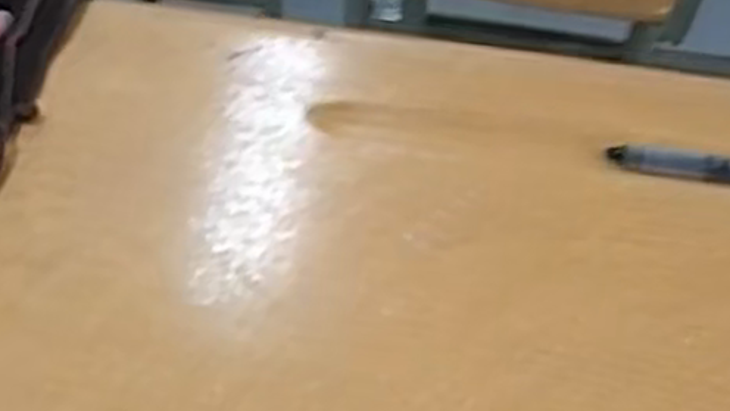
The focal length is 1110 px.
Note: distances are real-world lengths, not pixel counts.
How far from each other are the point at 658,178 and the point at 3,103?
253 millimetres

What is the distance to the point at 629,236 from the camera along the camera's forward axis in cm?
40.1

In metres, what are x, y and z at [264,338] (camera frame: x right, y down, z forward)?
(-0.034, 0.045, 0.375)

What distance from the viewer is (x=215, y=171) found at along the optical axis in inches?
16.68

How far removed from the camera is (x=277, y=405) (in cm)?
35.9

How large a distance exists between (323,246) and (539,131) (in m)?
0.101

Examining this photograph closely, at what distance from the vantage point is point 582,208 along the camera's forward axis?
0.409 meters

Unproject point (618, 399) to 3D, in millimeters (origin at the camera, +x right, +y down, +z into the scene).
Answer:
(83, 64, 358)

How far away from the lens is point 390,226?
1.324 feet

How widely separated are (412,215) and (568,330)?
0.238 feet

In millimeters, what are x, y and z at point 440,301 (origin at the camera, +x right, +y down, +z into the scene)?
(26, 33, 383)

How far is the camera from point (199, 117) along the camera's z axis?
442 mm

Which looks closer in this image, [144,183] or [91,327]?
[91,327]

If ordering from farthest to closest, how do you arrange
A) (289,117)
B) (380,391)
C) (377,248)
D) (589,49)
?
(589,49) > (289,117) > (377,248) > (380,391)

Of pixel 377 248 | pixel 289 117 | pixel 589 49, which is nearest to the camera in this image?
pixel 377 248

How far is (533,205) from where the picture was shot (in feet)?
1.347

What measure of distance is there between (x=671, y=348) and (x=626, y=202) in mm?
65

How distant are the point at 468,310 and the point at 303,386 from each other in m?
0.063

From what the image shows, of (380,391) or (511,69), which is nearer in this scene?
(380,391)

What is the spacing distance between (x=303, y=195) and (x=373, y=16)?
2.937 feet

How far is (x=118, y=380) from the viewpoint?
14.35 inches

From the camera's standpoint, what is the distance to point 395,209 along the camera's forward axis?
1.342 ft

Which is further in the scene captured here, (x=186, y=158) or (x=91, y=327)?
(x=186, y=158)
